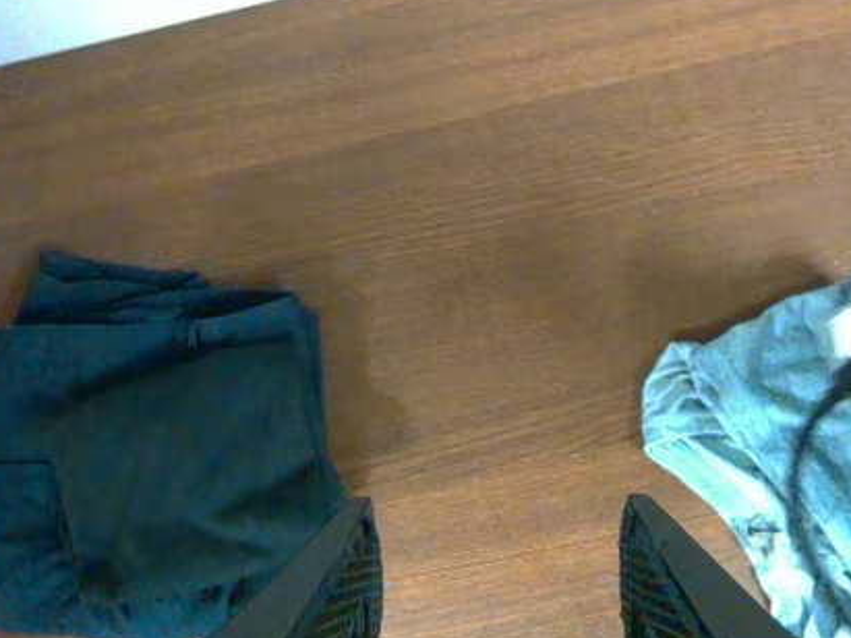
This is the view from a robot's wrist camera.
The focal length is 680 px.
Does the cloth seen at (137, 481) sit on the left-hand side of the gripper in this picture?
yes

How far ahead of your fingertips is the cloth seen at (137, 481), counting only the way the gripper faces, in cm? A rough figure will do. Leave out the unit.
26

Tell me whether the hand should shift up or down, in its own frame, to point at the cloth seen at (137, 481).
down

